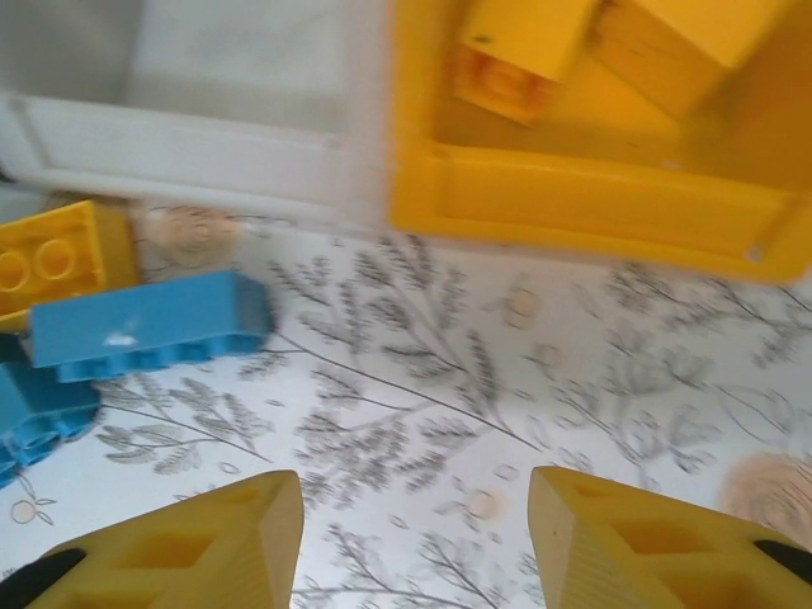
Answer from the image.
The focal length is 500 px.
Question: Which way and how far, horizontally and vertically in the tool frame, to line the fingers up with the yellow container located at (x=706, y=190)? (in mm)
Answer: right: 76, up: 45

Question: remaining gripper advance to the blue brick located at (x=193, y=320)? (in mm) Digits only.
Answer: 60

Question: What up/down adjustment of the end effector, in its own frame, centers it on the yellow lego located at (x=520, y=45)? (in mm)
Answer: up: 80

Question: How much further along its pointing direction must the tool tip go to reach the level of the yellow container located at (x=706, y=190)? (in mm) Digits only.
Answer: 57

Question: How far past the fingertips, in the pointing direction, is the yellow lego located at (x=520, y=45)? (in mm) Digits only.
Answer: 93

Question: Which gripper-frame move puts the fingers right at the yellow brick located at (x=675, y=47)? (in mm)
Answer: right: 80, up: 79, forward: 96

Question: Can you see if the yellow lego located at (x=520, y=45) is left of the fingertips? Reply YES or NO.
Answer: NO.

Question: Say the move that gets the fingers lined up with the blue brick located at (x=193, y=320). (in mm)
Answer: left: 64, up: 6

